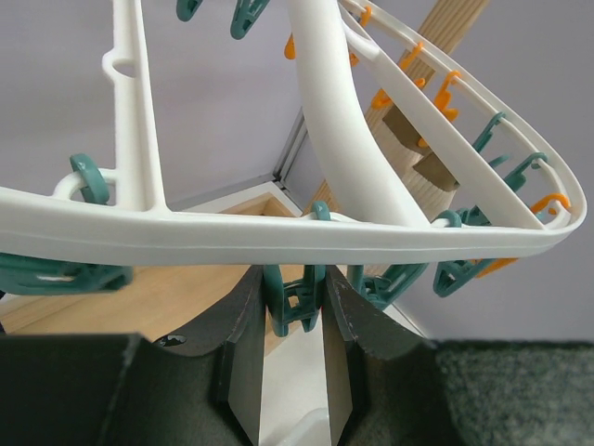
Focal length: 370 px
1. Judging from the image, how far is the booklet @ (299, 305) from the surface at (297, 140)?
I can't find the booklet in this picture.
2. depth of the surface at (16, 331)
About 445 millimetres.
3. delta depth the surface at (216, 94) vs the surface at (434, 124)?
Something like 370 millimetres.
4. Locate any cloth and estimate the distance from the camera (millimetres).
I don't see the cloth anywhere in the frame.
